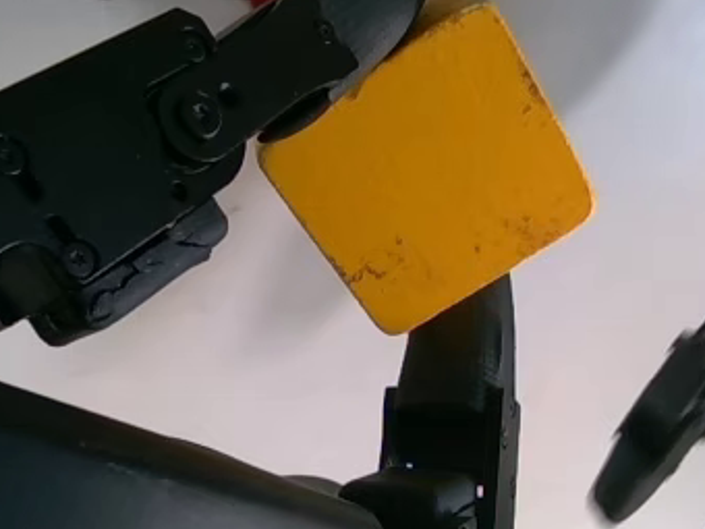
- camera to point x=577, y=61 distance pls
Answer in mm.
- Approximately 306mm.
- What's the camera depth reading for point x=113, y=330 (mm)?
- Approximately 345mm.
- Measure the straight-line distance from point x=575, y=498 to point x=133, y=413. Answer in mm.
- Approximately 303mm.
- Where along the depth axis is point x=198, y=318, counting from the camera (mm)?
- Approximately 349mm.
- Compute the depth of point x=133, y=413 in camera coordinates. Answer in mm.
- Approximately 383mm.
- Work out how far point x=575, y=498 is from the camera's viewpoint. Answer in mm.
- Approximately 532mm.
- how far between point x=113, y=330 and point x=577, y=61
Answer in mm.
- Approximately 215mm.
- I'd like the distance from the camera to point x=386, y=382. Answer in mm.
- Approximately 406mm.
